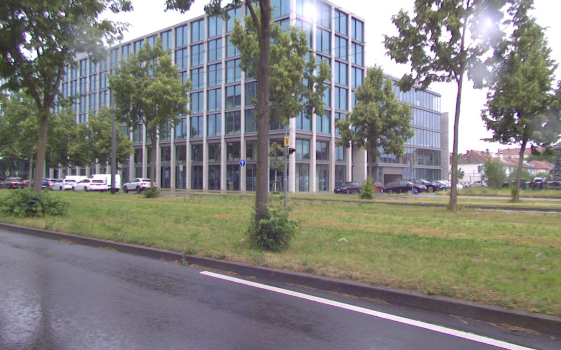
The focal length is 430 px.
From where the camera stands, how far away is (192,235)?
38.0ft

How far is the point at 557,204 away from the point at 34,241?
34451mm

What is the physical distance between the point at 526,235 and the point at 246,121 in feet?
155

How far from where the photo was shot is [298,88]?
67.3 ft

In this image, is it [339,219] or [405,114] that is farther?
[405,114]

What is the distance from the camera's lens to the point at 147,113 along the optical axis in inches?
1205

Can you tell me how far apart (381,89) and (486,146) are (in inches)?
336

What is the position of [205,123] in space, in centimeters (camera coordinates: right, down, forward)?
(-1066, -708, 6096)

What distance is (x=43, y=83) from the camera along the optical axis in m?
14.7

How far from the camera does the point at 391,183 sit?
237 ft

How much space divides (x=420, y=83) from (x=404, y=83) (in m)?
0.70

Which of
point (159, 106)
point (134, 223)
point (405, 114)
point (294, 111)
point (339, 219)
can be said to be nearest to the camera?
point (134, 223)

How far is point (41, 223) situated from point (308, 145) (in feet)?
137

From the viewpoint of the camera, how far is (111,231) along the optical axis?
1226cm

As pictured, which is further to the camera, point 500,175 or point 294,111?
point 500,175

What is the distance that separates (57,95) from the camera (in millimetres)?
13917

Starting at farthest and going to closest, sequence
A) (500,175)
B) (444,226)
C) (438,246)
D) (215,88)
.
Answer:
(215,88) → (500,175) → (444,226) → (438,246)

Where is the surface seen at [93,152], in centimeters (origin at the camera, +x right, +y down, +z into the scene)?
(-2397, -285, 5564)

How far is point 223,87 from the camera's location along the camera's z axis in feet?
193

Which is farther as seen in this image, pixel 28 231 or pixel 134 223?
pixel 134 223

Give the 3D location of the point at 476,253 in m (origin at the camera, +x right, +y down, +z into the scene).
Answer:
(3.71, 1.44, 7.99)

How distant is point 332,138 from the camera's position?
56.5 metres

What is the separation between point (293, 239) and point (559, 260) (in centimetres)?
455
